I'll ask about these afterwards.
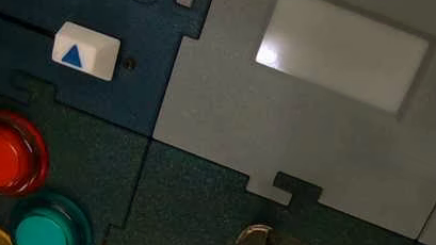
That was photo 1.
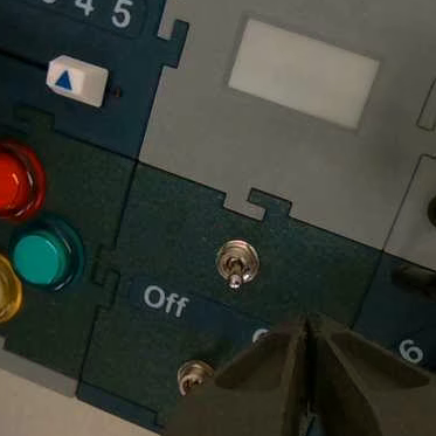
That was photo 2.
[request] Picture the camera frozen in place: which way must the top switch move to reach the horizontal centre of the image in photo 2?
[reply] right
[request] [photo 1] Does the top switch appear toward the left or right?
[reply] left
